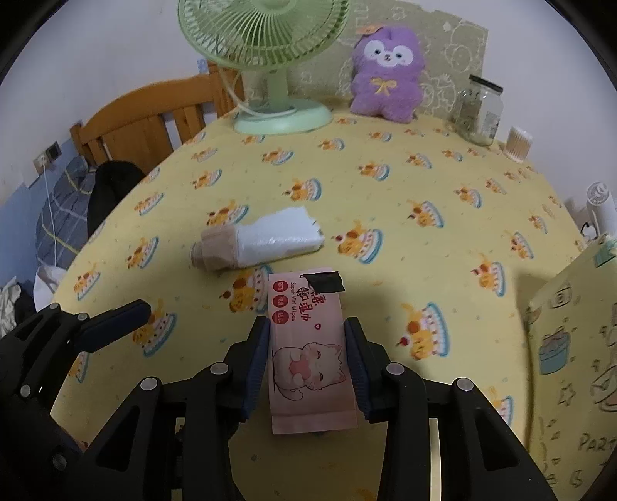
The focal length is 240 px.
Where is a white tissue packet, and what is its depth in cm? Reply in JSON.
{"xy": [278, 239], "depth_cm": 15.8}
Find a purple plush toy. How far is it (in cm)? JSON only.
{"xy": [388, 73], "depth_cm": 29.8}
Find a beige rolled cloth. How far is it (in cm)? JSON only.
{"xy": [212, 253], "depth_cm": 14.9}
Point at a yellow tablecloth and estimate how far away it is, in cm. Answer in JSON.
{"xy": [405, 193], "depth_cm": 21.7}
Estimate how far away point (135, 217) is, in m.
0.21
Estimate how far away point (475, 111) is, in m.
0.29
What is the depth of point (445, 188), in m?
0.23
